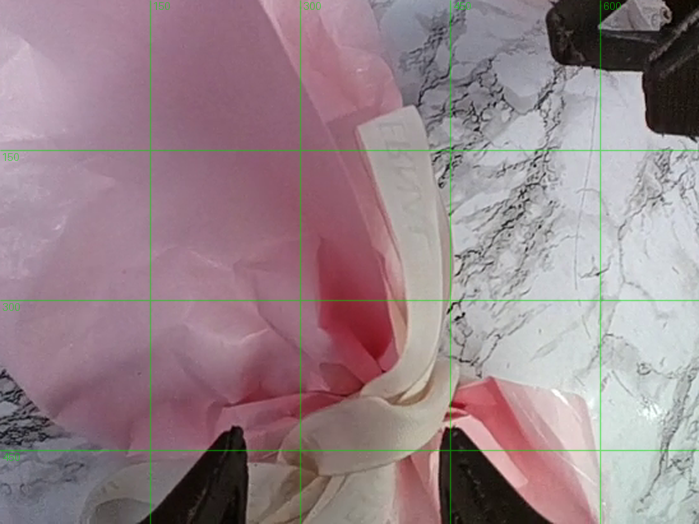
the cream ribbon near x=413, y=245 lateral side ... right
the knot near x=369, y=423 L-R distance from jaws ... 0.3 in right
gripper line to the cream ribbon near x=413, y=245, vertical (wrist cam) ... 1.1 in up
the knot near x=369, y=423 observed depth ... 4.6 in
